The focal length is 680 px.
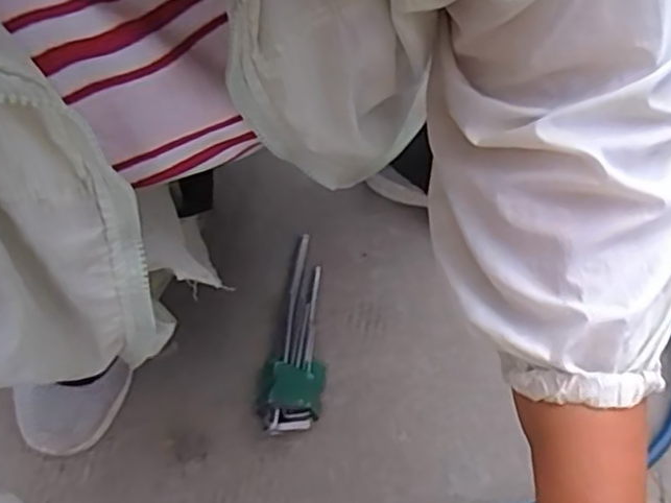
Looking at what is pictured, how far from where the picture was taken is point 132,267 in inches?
12.14

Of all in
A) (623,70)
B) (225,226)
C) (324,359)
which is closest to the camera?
(623,70)

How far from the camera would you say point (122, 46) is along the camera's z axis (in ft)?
0.823

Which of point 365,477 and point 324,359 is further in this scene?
point 324,359

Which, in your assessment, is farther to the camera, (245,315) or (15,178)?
(245,315)

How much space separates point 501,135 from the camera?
30.6 centimetres

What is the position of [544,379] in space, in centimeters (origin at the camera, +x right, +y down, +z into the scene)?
(9.5, 5.8, 31.1)

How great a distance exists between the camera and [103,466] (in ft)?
1.826

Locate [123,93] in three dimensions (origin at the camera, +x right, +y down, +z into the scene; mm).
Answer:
(-81, -60, 260)

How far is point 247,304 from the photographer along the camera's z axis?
0.654m

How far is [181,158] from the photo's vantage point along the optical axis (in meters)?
0.297

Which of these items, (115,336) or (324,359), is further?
(324,359)

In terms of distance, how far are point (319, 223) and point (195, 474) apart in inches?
10.86

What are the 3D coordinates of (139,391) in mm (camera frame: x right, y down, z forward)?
(-174, 124, 604)

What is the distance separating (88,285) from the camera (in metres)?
0.310

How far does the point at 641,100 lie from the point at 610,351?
107mm

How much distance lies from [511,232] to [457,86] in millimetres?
73

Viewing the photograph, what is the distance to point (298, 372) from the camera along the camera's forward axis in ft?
1.893

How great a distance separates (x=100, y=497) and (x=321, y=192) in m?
0.363

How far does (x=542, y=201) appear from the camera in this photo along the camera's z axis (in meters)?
0.311

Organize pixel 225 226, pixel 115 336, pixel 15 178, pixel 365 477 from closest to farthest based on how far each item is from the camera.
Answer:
1. pixel 15 178
2. pixel 115 336
3. pixel 365 477
4. pixel 225 226

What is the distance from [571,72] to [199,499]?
16.68 inches

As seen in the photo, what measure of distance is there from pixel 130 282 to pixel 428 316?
0.390m
